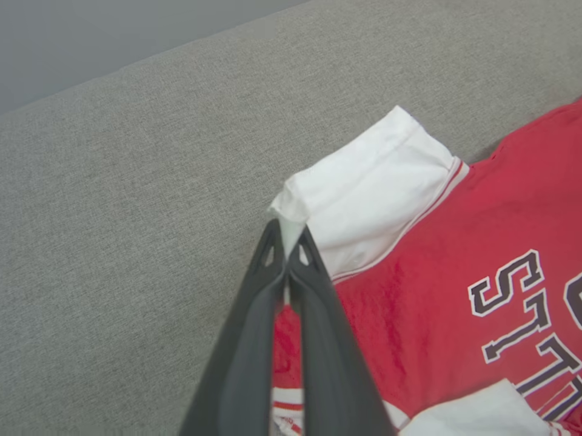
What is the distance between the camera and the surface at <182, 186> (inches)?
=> I'd say 8.6 inches.
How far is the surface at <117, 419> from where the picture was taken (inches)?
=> It's about 6.9 inches away.
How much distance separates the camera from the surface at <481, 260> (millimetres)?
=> The camera is 221 millimetres from the surface at <481, 260>.
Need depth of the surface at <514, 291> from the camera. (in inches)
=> The surface at <514, 291> sits about 8.6 inches away.
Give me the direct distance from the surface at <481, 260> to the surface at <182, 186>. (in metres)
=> About 0.227 metres apart.
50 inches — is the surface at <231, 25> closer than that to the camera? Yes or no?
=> yes
